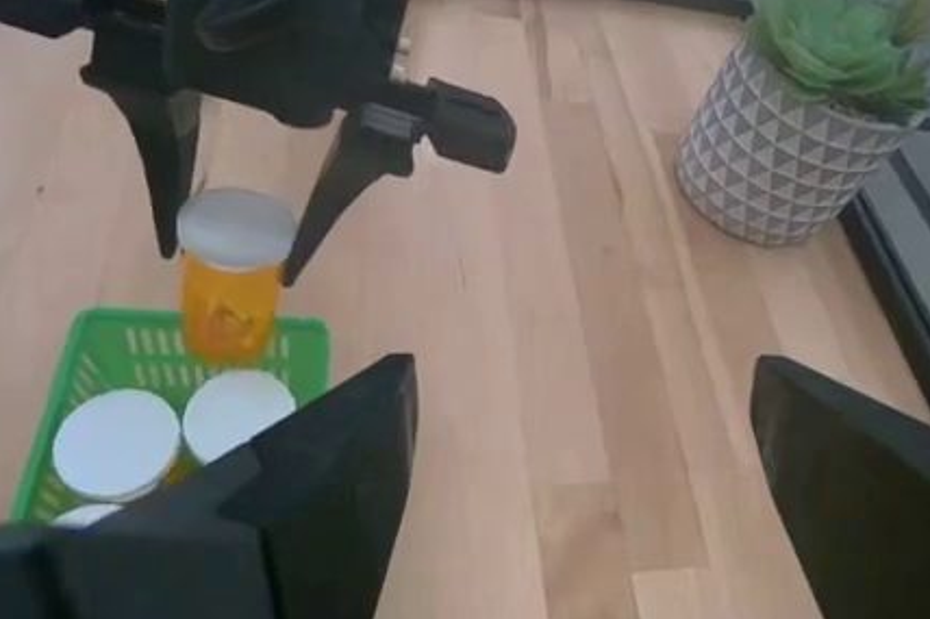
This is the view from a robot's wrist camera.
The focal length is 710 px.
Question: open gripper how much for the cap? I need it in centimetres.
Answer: Probably around 4.3 cm.

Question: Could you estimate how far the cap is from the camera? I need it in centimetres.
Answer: Looks like 27.9 cm.

